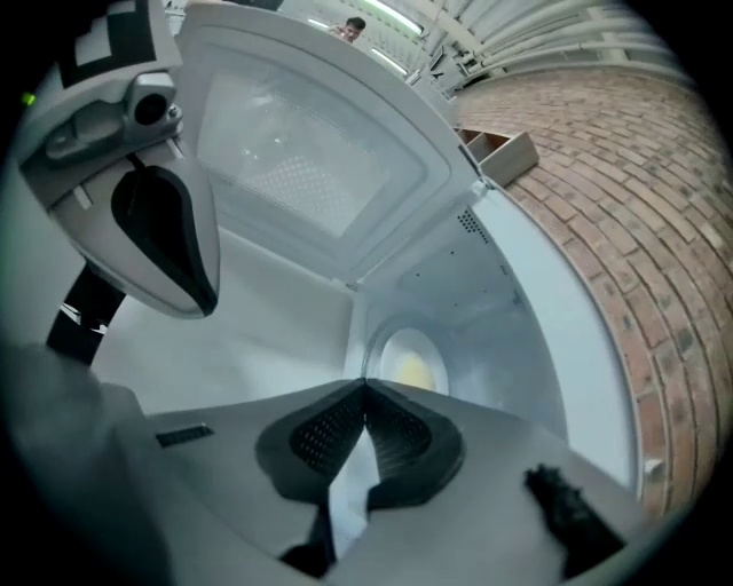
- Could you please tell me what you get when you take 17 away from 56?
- 39
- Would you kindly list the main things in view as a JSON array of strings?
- ["microwave", "white plate with something yellow on it", "brick wall", "wooden box with compartments", "robot grippers", "person", "ceiling lights"]
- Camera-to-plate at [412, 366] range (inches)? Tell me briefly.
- Depth: 9.0 inches.
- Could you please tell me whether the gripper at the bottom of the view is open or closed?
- Closed, tips together
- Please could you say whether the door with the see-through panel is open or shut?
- The door is open.
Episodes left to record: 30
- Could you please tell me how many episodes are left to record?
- There are 30 episodes left to record.
